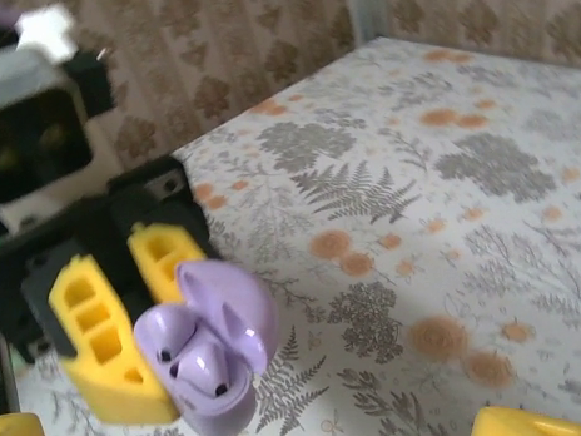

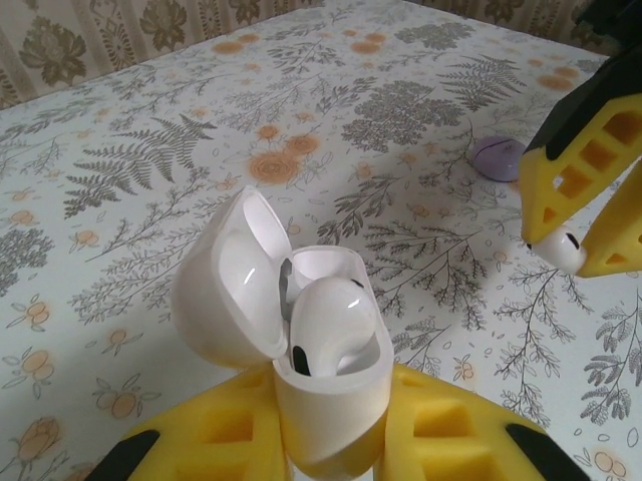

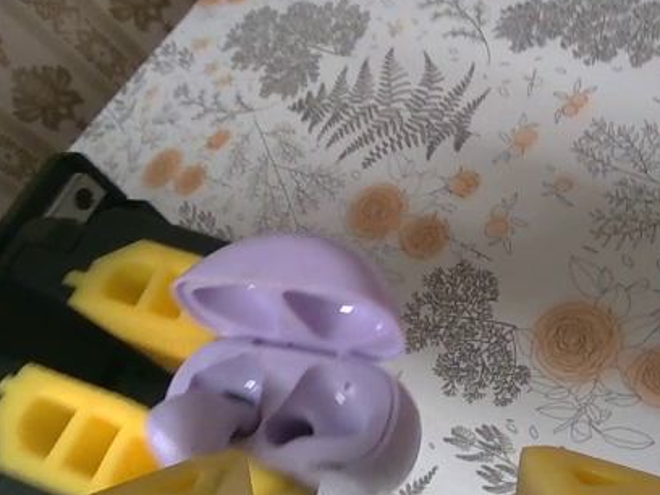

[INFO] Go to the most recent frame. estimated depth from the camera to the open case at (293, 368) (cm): 11.2
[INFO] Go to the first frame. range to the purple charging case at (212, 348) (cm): 13.7
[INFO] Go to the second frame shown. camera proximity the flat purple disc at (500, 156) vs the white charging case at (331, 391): white charging case
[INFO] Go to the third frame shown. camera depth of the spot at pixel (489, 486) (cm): 27.8
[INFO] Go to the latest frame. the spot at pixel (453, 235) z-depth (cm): 35.2
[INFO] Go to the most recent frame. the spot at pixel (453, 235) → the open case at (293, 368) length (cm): 25.3
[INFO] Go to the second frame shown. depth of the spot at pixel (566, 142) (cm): 13.7
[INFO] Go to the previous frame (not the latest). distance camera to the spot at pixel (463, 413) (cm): 6.7
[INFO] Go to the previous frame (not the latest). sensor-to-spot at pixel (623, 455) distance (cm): 19.0
